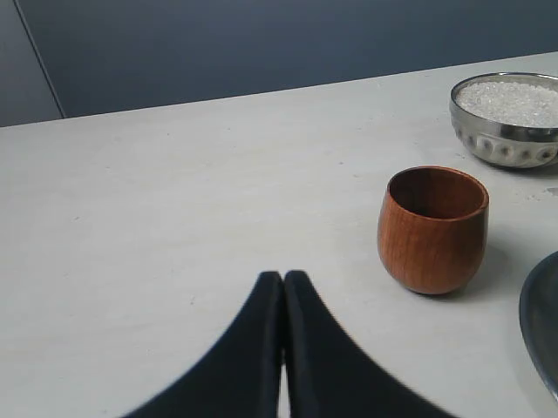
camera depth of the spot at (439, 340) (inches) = 12
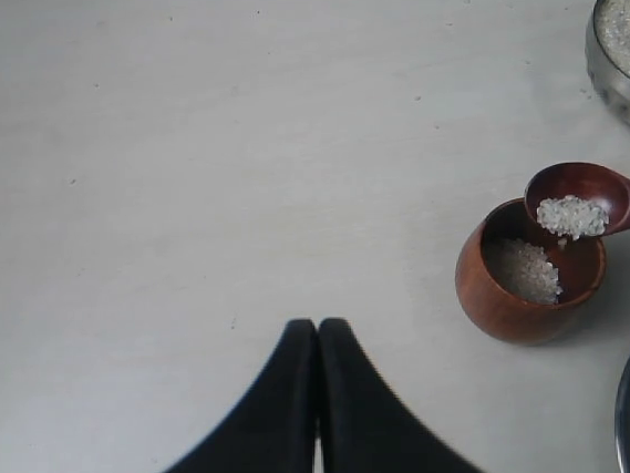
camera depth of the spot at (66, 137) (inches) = 18
